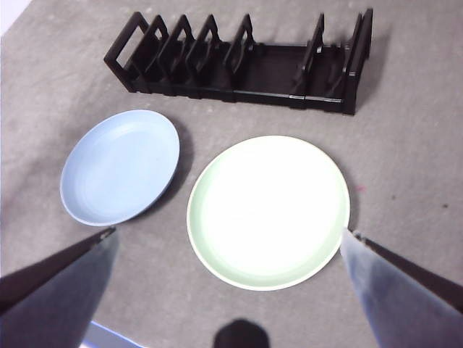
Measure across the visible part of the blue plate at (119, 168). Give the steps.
Actual size ≈ 19.9 cm
Opposite edges: (72, 216), (168, 119)
Apparent size = sqrt((168 - 72)^2 + (216 - 119)^2) = 136 px
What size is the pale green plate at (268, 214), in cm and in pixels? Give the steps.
Actual size ≈ 20.3 cm
Opposite edges: (187, 212), (349, 212)
Apparent size = 349 - 187 = 162 px
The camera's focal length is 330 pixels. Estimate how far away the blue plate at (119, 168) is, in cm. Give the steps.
Distance from the camera = focal length * actual size / apparent size = 330 * 19.9 / 136 = 48.3 cm
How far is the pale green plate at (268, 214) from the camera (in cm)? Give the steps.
Distance from the camera = focal length * actual size / apparent size = 330 * 20.3 / 162 = 41.4 cm
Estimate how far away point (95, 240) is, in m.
0.111
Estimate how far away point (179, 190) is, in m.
0.474
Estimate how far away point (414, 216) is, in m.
0.367
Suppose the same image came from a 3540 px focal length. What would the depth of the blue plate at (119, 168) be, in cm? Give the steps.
Distance from the camera = focal length * actual size / apparent size = 3540 * 19.9 / 136 = 518.0 cm
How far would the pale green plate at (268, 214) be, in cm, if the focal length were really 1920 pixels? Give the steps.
Distance from the camera = focal length * actual size / apparent size = 1920 * 20.3 / 162 = 240.6 cm
